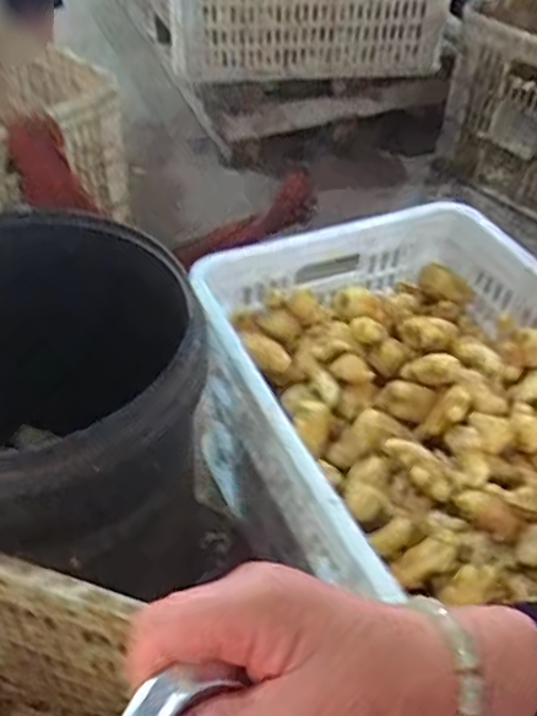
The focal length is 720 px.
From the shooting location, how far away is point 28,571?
1.673 ft

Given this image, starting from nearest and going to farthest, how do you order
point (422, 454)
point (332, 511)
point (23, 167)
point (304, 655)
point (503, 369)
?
point (304, 655)
point (332, 511)
point (422, 454)
point (503, 369)
point (23, 167)

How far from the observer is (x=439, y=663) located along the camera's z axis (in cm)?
24.4

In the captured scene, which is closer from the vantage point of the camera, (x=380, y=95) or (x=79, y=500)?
(x=79, y=500)

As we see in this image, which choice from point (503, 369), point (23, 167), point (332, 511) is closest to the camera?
point (332, 511)

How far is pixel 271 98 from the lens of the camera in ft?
4.537

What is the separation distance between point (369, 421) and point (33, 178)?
1.941 feet

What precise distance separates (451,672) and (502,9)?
126.9 centimetres

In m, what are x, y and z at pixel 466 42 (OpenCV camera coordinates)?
(0.329, -0.523, 1.275)

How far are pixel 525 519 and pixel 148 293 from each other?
0.402 meters

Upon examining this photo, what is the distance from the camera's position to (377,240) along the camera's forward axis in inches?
34.30

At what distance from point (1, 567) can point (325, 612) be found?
13.83 inches

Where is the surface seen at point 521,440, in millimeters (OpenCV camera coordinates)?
(235, 79, 680)

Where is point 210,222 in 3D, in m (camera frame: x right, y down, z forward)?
(-0.104, -0.237, 1.308)

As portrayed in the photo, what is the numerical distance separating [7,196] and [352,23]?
2.226 feet

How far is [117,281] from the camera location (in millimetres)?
696

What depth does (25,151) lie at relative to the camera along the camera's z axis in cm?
97.4

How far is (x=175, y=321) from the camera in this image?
0.696 metres

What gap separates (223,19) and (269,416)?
2.950 ft

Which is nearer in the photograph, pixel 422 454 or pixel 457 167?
pixel 422 454

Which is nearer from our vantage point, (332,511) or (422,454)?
(332,511)

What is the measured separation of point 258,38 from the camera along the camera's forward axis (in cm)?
130.8

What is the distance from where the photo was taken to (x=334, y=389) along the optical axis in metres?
0.741
